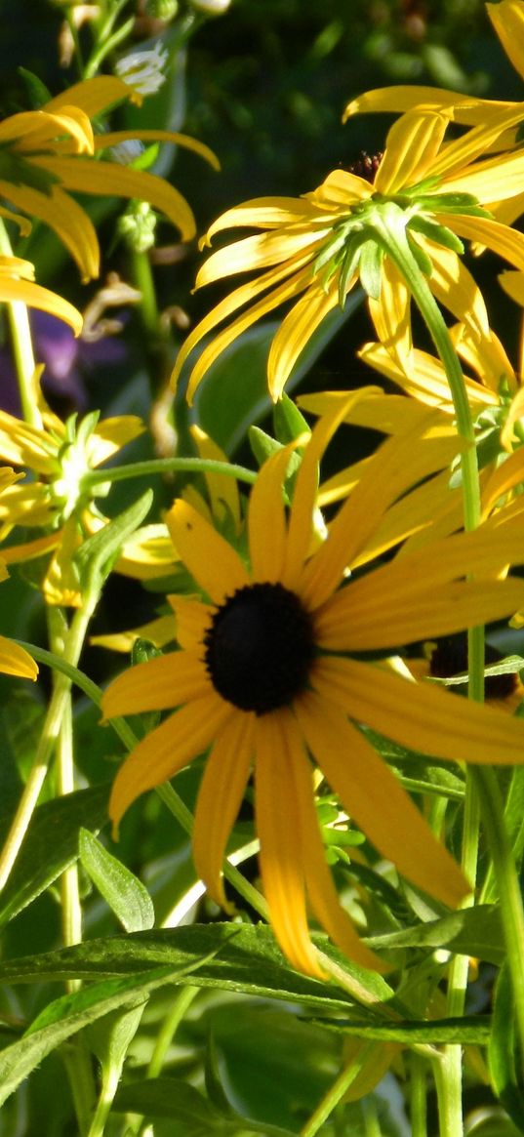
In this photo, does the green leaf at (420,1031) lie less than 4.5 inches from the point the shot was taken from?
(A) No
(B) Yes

A

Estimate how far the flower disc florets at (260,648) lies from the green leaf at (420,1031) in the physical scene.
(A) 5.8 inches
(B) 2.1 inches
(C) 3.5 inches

B

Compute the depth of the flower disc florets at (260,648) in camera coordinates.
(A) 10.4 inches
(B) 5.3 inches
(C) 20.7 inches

A

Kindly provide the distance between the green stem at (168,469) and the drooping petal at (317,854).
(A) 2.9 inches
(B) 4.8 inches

A

